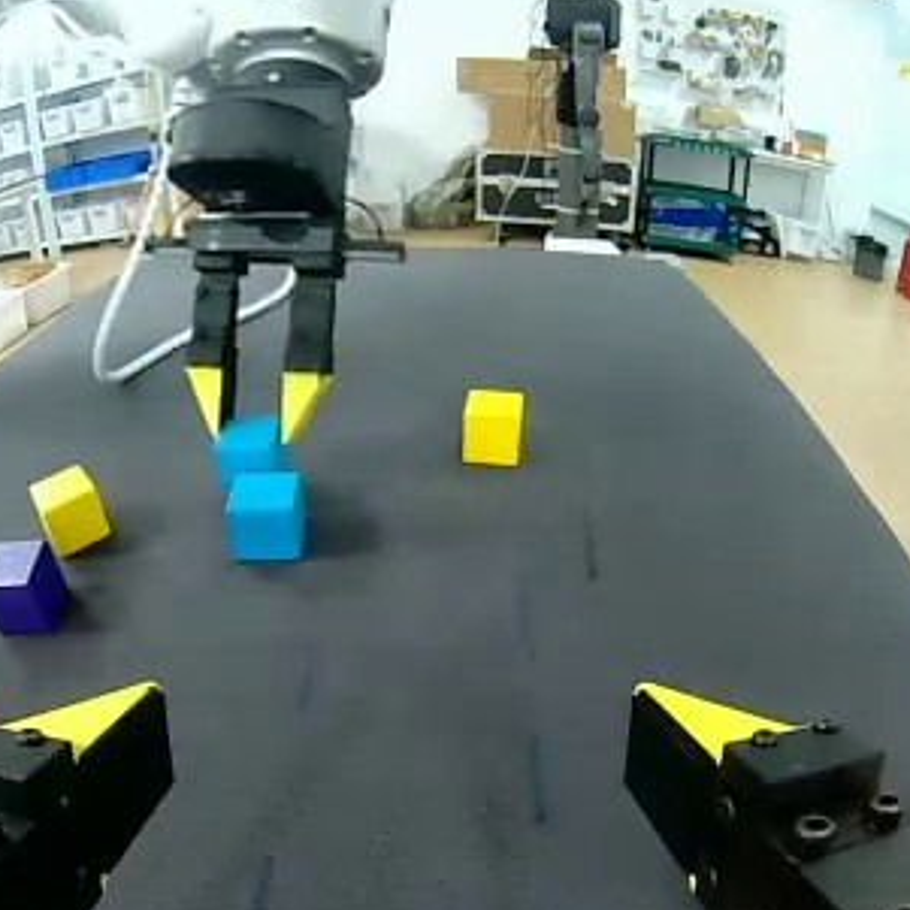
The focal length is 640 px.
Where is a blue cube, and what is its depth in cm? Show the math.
Position in the image: (264, 506)
Edge pixels: (266, 473), (266, 560)
Span in the image = 560 - 473 = 87 px
Actual span ~ 4.0 cm
Distance = focal length * actual span / span in the image = 640 * 4.0 / 87 = 29.4 cm
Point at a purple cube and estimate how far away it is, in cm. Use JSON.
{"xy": [22, 591], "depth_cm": 22.6}
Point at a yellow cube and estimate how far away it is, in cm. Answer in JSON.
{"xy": [71, 506], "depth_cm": 27.7}
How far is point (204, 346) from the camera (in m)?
0.31
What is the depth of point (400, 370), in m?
0.45
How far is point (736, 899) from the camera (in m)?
0.06
